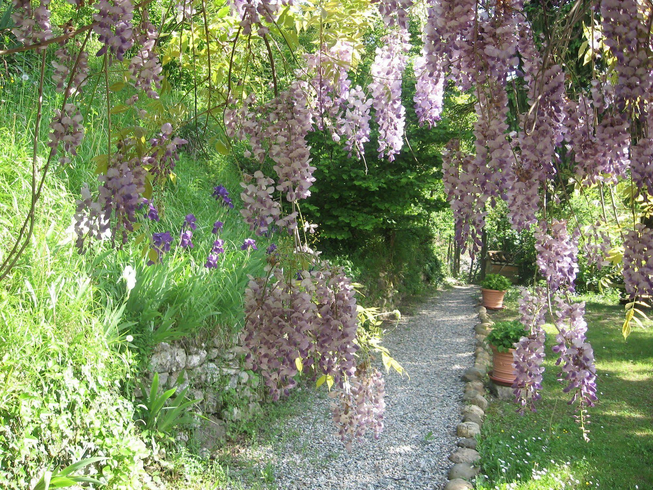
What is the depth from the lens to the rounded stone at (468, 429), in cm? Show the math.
Edge pixels: (456, 429), (480, 430)
Physical span across the line of sight ~ 17.0 cm
Span in the image = sqrt((480 - 456)**2 + (430 - 429)**2) = 24 px
Focal length ~ 500 px
Distance = focal length * physical span / span in the image = 500 * 17.0 / 24 = 354.2 cm
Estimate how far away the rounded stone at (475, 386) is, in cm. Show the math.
Edge pixels: (464, 387), (484, 387)
Physical span across the line of sight ~ 17.6 cm
Span in the image = 484 - 464 = 20 px
Distance = focal length * physical span / span in the image = 500 * 17.6 / 20 = 440.0 cm
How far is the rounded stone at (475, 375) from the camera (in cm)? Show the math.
Edge pixels: (462, 376), (486, 373)
Physical span across the line of sight ~ 23.2 cm
Span in the image = sqrt((486 - 462)**2 + (376 - 373)**2) = 24 px
Distance = focal length * physical span / span in the image = 500 * 23.2 / 24 = 483.3 cm
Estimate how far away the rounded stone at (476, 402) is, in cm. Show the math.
Edge pixels: (464, 394), (487, 405)
Physical span across the line of sight ~ 21.6 cm
Span in the image = sqrt((487 - 464)**2 + (405 - 394)**2) = 25 px
Distance = focal length * physical span / span in the image = 500 * 21.6 / 25 = 432.0 cm
